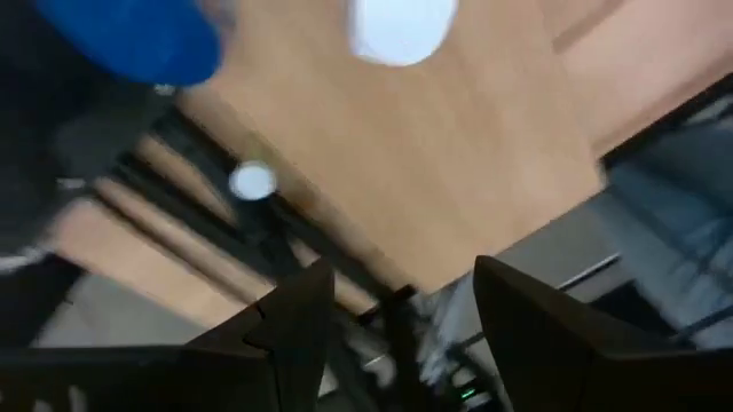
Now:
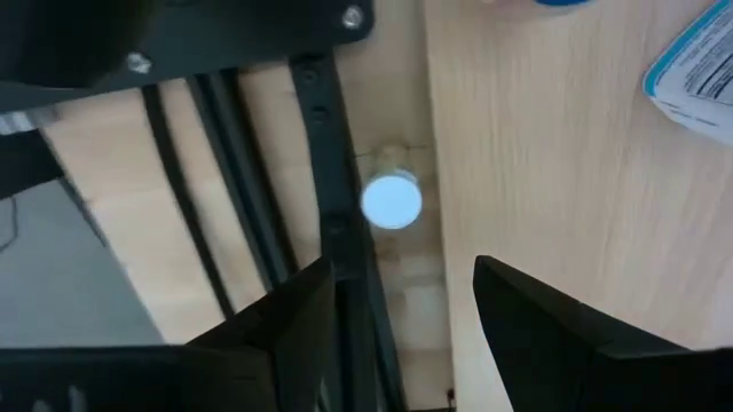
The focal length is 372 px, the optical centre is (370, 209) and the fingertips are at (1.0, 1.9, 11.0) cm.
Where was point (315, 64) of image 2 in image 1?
[164, 126]
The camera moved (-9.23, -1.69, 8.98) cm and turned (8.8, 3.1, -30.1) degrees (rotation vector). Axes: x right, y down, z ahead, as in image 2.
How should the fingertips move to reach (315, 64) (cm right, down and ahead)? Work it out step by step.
In image 1: (164, 126)
Lens distortion: small
Without the rotation = (164, 126) rotated by (-8.8, -3.1, 30.1) degrees = (202, 86)
Parallax in x = 202 - 315 = -113 px
Pixels from centre = 202 - 370 = -168 px
Depth = (focal length * move right - pixels from centre * move ahead) / parallax = (372 * (-9.23) - (-168) * 8.98) / (-113) = (-3433.56 - (-1508.64)) / (-113) = -1924.92 / (-113) = 17.0 cm
Right of the camera = (x - centre x) * depth / focal length = (315 - 370) * 17.0 / 372 = -2.5 cm
Down from the camera = (y - centre y) * depth / focal length = (64 - 209) * 17.0 / 372 = -6.6 cm
From the fingertips = (right, down, depth) - fingertips = (-2.5, -6.6, 17.0) - (1.0, 1.9, 11.0) = (-3.5, -8.5, 6.0) cm
Would the fingertips close on that exact spot? no
